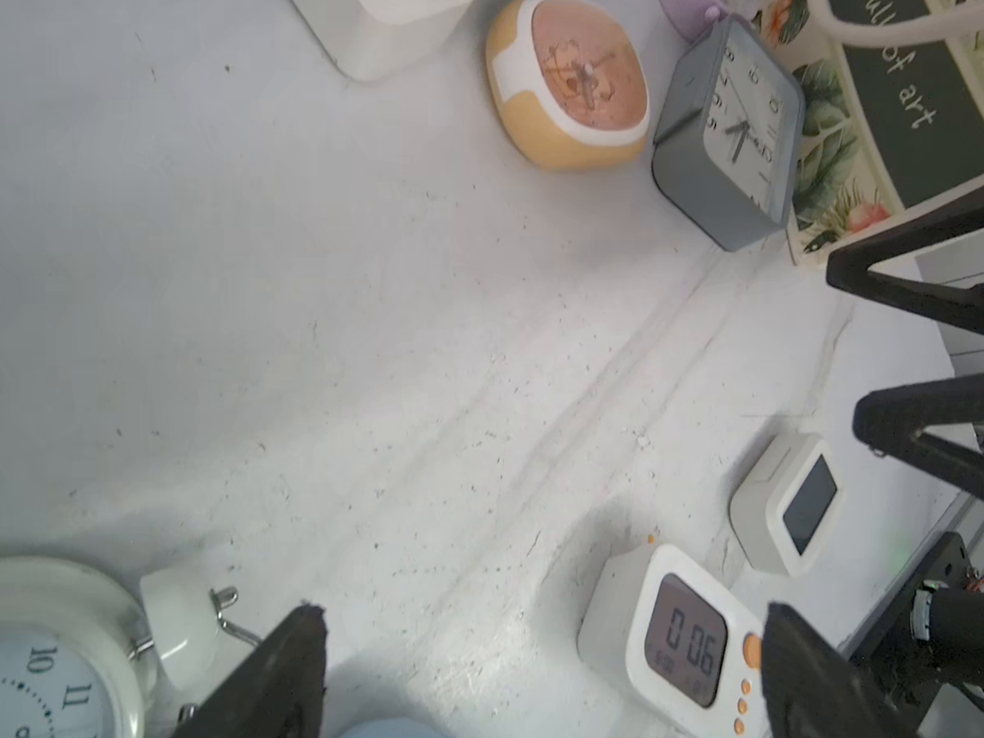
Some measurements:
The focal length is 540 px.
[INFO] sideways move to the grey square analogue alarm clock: Right: 5.3 inches
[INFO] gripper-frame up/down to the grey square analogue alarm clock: Up: 1.2 inches
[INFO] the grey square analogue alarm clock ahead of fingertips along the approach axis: 12.5 inches
